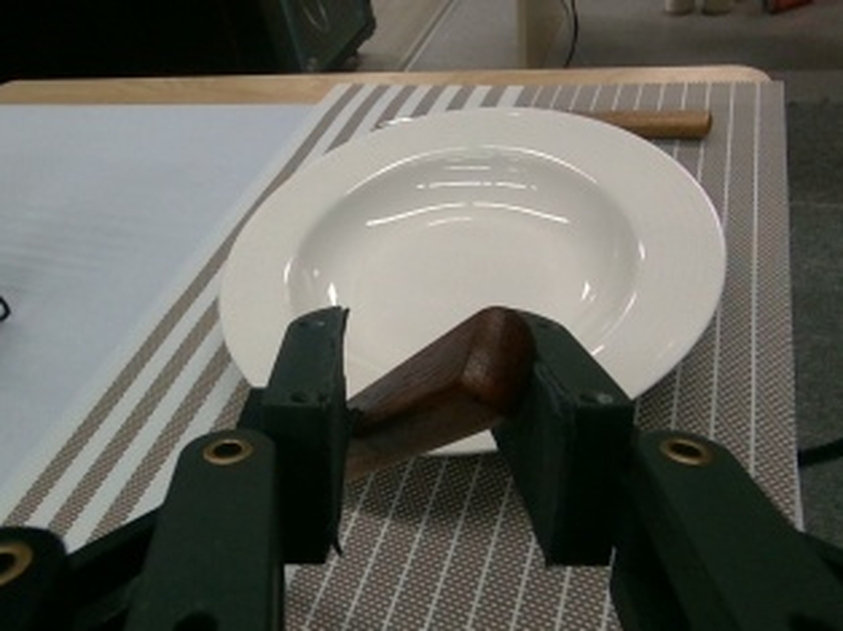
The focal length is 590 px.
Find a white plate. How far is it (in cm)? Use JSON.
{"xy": [519, 208], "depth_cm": 29.8}
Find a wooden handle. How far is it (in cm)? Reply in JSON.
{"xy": [675, 124], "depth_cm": 32.1}
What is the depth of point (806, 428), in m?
0.935
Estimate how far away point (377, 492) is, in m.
0.222
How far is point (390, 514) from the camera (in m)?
0.215
